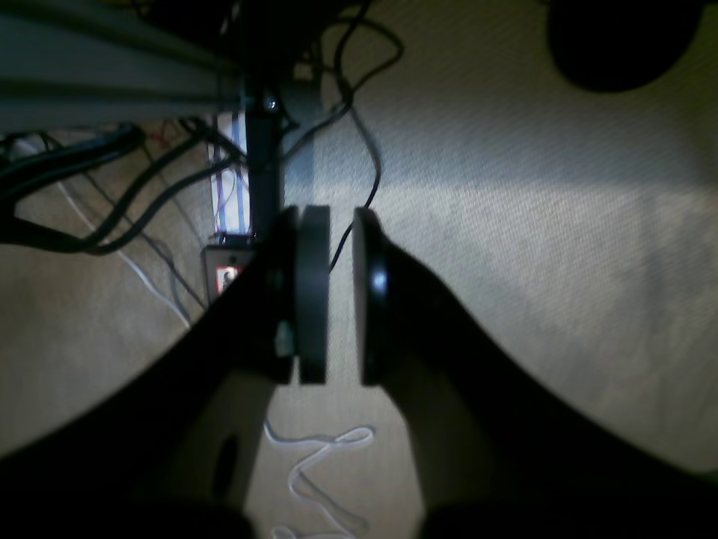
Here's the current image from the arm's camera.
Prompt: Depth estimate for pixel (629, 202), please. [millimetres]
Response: 306 mm

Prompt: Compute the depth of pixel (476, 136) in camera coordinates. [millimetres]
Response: 285 mm

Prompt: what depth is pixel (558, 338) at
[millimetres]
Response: 346 mm

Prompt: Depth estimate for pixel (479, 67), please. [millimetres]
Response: 269 mm

